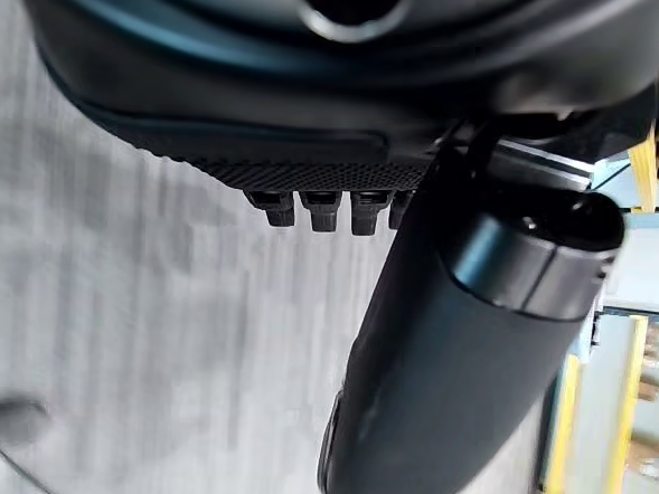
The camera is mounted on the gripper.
What's the spatial distance between the spot at pixel (461,446) and the spot at pixel (231,456)?
a) 870 mm
b) 3585 mm
c) 7279 mm
d) 1766 mm

a)

which is nearer, the spot at pixel (264,469) or the spot at pixel (461,446)
a) the spot at pixel (461,446)
b) the spot at pixel (264,469)

a)

From where this photo was taken, how far away is the spot at pixel (280,396)?
a) 860 mm
b) 516 mm
c) 1434 mm

a)

Order the spot at pixel (261,473) and the spot at pixel (415,314) by distance to the camera: which is closest?
a) the spot at pixel (415,314)
b) the spot at pixel (261,473)

a)

